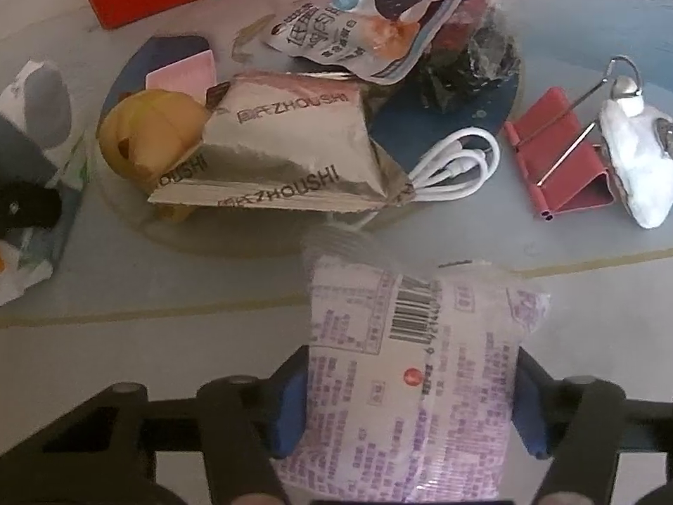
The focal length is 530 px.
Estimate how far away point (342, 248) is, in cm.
20.4
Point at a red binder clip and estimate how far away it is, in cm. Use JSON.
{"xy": [563, 171], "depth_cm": 20.1}
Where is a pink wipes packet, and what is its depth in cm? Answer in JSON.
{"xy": [411, 364], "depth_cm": 12.3}
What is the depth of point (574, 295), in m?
0.189
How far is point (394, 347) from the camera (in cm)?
12.4
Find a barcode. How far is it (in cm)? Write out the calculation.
Pixel: (415, 307)
Opposite edges: (410, 341), (420, 280)
Size in pixels = sqrt((420 - 410)^2 + (341 - 280)^2) = 62 px
Physical size: about 1.6 cm
Distance = focal length * physical size / size in pixels = 530 * 1.6 / 62 = 13.7 cm
